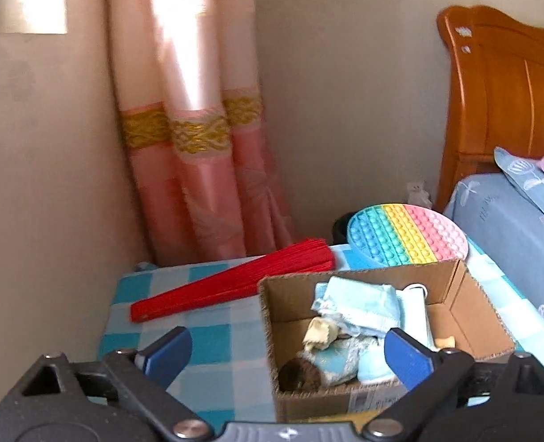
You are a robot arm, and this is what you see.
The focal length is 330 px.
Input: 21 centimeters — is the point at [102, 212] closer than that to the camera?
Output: No.
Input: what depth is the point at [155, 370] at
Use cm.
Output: 10.6 centimeters.
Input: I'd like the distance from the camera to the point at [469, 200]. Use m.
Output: 0.947 meters.
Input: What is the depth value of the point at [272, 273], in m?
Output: 0.424 meters.
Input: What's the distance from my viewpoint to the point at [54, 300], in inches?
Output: 10.8 inches.
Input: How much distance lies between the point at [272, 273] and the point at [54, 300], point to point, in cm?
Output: 26.7 centimeters.
